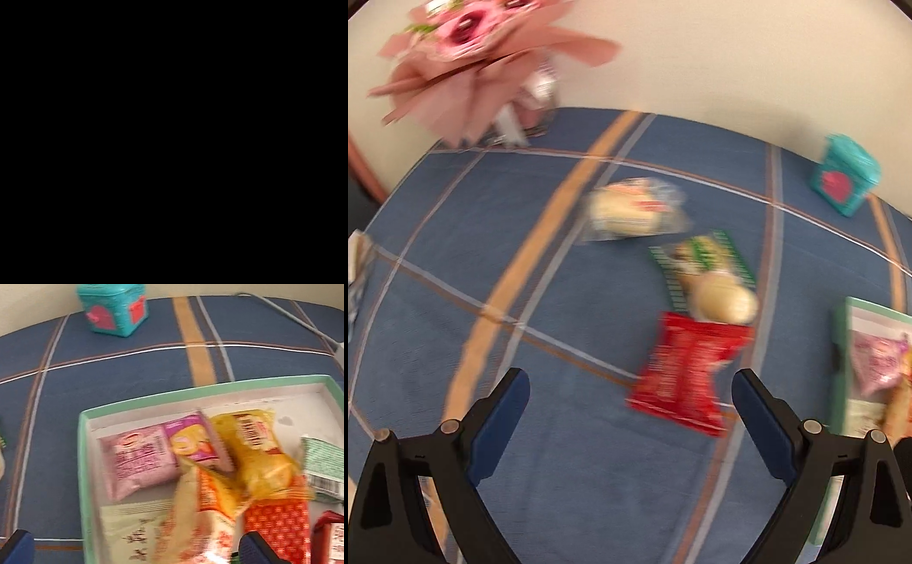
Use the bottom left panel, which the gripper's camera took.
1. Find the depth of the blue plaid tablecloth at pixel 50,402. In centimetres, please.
27.5 cm.
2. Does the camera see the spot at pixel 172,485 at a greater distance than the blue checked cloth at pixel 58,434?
No.
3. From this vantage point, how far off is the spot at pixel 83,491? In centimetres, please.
18.5 cm.
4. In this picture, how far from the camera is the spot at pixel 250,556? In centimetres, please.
8.8 cm.
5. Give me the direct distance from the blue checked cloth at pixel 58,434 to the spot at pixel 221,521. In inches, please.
7.7 in.
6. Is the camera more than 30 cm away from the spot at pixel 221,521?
No.
